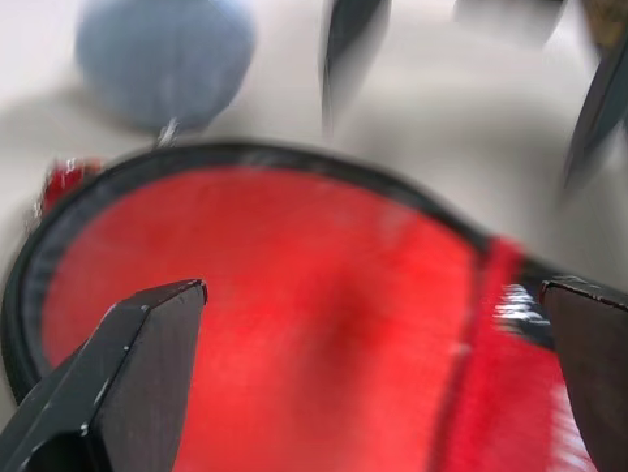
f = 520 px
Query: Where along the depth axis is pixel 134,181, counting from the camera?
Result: Estimated at 20.0 cm.
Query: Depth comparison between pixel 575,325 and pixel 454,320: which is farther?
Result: Pixel 454,320 is farther.
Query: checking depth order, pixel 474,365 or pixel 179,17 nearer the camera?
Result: Pixel 474,365, by the look of it.
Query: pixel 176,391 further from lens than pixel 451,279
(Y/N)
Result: N.
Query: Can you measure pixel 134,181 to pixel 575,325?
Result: They're about 16.4 cm apart.
